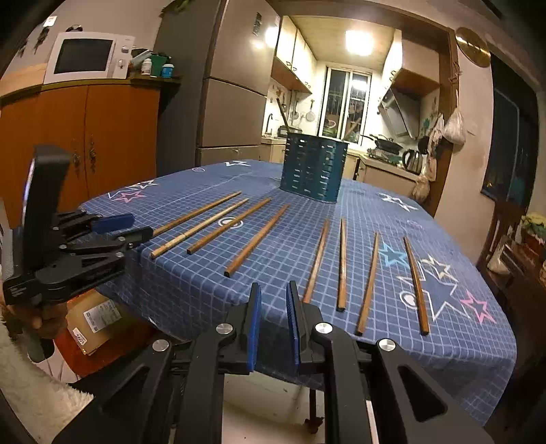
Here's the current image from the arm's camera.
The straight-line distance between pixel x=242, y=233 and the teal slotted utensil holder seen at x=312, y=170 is twenty-five centimetres.
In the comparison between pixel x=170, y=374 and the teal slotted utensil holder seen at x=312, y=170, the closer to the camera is pixel x=170, y=374.
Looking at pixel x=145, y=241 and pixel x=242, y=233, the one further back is pixel x=242, y=233.
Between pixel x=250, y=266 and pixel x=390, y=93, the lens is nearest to pixel x=250, y=266.
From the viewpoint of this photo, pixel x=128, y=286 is twenty-four centimetres away.
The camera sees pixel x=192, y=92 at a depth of eighty centimetres.
